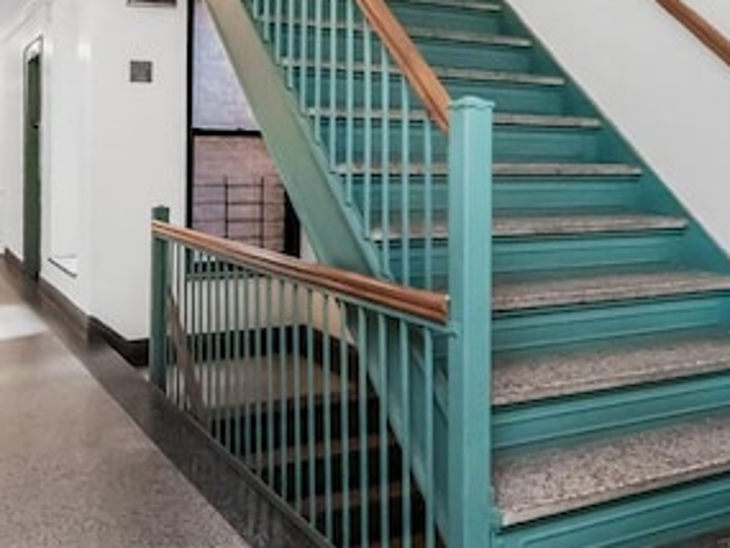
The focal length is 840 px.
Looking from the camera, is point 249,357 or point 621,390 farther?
point 249,357

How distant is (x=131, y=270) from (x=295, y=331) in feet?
8.99

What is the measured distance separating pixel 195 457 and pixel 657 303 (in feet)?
5.76

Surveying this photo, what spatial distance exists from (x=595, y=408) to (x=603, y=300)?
0.42 m

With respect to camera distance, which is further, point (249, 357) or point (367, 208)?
point (249, 357)

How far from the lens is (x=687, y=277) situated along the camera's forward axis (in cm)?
293

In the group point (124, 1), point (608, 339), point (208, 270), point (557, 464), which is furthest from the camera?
point (124, 1)

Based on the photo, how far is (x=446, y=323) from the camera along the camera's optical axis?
1912 mm

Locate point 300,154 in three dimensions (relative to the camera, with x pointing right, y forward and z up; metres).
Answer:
(-0.23, 2.99, 0.43)

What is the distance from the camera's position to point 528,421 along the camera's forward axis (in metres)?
2.32

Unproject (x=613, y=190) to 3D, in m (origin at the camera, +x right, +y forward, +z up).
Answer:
(0.99, 3.31, 0.34)

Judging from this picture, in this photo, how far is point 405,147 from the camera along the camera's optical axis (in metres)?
2.24

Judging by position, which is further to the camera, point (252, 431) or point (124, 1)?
point (124, 1)

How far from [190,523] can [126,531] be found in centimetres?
19

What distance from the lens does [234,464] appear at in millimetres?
3181

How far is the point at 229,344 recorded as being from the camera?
11.8ft

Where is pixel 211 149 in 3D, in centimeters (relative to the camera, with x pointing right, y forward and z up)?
(-99, 541, 82)

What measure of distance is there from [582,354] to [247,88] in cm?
176

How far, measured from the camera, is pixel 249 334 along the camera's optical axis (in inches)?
130

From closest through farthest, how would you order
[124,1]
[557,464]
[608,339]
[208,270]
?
[557,464] < [608,339] < [208,270] < [124,1]

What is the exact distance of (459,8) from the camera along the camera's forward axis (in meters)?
3.88

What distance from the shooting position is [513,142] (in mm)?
3350

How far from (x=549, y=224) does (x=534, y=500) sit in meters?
1.17
